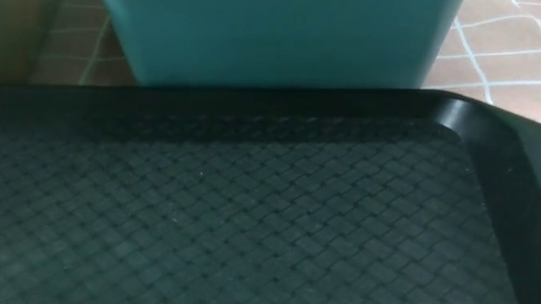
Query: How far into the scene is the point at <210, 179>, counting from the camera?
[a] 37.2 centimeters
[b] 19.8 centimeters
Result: a
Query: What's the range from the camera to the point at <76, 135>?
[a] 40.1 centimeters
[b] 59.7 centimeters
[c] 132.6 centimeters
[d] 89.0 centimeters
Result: a
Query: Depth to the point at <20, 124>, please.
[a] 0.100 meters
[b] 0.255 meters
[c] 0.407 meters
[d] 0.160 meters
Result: c
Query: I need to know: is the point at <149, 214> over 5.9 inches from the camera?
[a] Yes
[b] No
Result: a
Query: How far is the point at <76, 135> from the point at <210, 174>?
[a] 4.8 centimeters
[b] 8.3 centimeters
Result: b
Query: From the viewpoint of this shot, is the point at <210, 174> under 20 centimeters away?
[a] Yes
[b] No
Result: b
